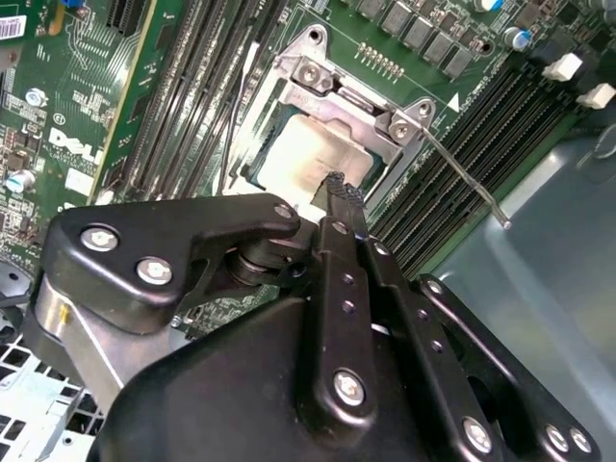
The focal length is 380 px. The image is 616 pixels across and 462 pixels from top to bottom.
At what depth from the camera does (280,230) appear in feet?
0.349

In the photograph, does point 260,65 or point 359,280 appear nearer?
point 359,280

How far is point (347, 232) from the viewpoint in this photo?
12.3 centimetres

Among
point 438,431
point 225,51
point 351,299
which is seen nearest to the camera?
point 438,431

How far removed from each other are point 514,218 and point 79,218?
183mm

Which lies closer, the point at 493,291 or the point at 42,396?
the point at 493,291

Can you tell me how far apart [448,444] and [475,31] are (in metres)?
0.150

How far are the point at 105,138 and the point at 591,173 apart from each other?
0.214 metres

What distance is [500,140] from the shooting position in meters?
0.170

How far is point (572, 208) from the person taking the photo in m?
0.158

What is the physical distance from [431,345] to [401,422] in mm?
19

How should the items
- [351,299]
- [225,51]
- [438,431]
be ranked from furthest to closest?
1. [225,51]
2. [351,299]
3. [438,431]

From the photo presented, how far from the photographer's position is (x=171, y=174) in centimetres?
18.1

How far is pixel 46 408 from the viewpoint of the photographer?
228 millimetres

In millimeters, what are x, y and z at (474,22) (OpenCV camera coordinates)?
(66, -81, 148)

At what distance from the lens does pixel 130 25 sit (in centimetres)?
14.4

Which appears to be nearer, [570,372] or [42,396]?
[570,372]

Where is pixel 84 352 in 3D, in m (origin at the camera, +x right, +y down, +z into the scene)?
(-0.040, 0.022, 0.068)

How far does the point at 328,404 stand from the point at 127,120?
0.444 feet

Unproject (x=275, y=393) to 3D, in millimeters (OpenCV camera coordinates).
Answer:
(-5, 28, 64)

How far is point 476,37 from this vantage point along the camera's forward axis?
15.1cm

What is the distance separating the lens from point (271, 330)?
0.077 meters

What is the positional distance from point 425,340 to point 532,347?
8.7 cm
